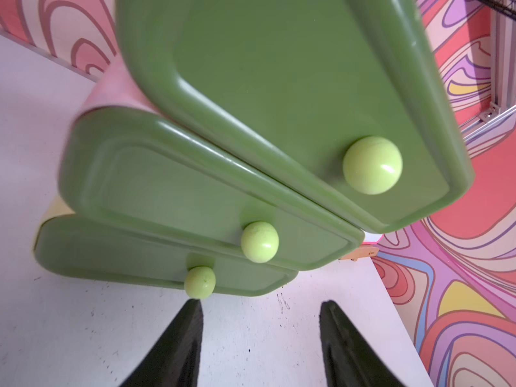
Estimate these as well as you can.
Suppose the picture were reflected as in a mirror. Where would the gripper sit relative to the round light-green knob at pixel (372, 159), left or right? right
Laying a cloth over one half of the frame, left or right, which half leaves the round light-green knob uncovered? left
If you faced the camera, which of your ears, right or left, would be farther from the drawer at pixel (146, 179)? left
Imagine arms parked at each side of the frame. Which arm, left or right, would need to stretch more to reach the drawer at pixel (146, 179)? right
